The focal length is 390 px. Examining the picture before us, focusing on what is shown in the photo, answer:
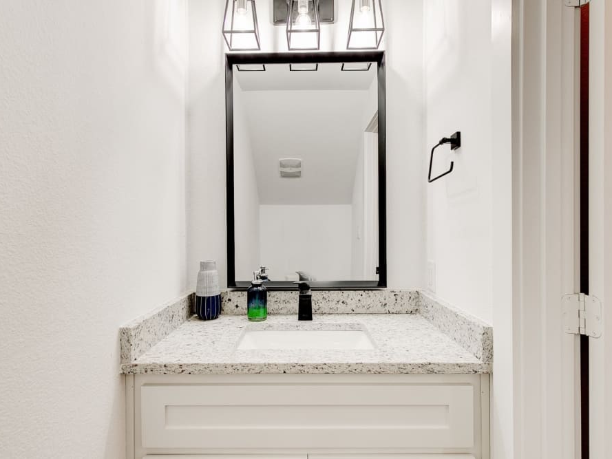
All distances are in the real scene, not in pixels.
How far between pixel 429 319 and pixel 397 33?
112cm

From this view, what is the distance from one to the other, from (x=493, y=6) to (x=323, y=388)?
41.3 inches

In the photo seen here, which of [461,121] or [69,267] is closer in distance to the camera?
[69,267]

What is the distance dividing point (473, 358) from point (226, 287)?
3.08 ft

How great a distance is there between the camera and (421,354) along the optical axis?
1065 mm

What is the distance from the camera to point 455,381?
102 cm

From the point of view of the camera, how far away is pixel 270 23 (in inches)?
62.7

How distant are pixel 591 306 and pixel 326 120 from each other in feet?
3.56

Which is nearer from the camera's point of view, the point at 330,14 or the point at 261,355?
the point at 261,355

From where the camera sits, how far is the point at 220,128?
1584 millimetres

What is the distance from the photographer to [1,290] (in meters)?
0.59

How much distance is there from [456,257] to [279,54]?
1.02m

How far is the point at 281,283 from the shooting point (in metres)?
1.58

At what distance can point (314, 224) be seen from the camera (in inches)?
62.9

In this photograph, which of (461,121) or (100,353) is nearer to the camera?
(100,353)

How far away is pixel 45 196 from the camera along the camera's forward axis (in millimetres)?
677

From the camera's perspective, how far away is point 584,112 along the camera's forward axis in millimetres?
879

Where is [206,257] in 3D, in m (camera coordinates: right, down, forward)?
(-0.40, 0.11, 1.57)

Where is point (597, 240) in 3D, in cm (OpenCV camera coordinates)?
(61, 2, 84)

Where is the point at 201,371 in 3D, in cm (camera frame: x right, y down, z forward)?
(-27, 36, 99)

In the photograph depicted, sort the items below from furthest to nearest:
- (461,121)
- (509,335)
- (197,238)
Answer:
(197,238) → (461,121) → (509,335)

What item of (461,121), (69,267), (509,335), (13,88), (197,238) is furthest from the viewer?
(197,238)

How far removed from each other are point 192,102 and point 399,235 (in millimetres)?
996
